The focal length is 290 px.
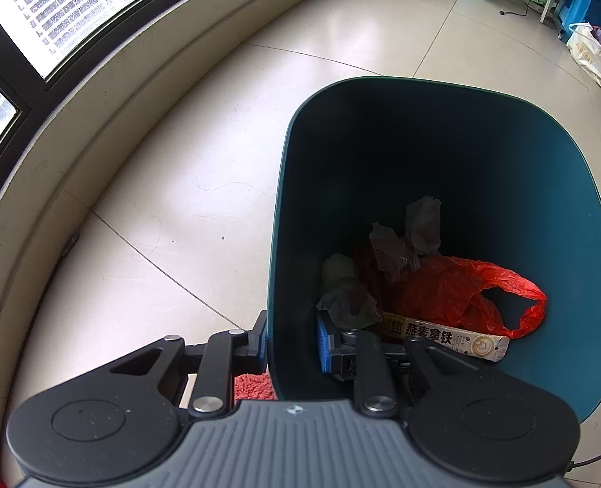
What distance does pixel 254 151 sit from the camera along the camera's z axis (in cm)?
55.1

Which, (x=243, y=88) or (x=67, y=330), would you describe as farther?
(x=243, y=88)

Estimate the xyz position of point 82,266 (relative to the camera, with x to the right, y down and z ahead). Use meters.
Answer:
(-0.473, 0.043, 0.514)

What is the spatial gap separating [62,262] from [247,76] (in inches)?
25.23

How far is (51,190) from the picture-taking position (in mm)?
472

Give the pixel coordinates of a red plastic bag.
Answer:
[466,289]

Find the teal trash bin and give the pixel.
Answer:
(282, 206)

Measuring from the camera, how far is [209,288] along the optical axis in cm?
45.6

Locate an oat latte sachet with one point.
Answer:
[446,336]

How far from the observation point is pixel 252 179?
526 millimetres

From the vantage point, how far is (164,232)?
1.668ft

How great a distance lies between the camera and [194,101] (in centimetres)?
64.5

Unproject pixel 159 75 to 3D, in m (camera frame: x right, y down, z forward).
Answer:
(-0.344, -0.421, 0.585)

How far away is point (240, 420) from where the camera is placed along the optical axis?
0.062 m

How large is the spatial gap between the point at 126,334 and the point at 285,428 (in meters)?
0.502

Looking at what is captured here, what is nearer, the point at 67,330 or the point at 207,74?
the point at 67,330

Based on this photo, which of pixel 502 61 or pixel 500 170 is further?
pixel 502 61

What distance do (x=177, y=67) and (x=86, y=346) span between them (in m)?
0.684

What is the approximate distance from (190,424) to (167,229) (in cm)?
50.6

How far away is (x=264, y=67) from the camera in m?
0.661
